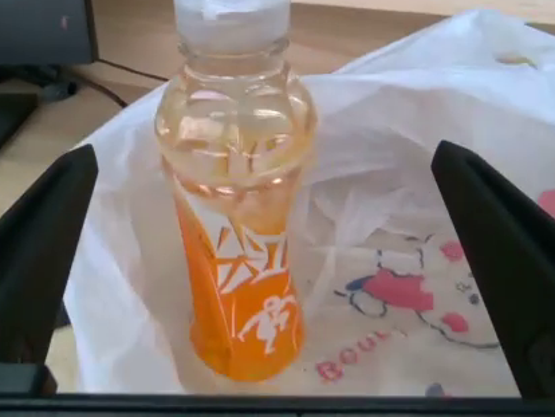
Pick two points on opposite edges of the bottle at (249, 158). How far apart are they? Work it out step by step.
Real span ≈ 5.6 cm
Opposite edges: (162, 158), (309, 158)
Apparent span = 309 - 162 = 147 px
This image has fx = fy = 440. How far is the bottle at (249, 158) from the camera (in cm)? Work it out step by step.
Distance from the camera = focal length × real span / apparent span = 440 × 5.6 / 147 = 16.8 cm
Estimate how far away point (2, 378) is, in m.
0.060
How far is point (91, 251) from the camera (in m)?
0.188
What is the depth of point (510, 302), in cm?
8.8
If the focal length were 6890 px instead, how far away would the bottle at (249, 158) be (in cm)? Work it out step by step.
Distance from the camera = focal length × real span / apparent span = 6890 × 5.6 / 147 = 262.5 cm
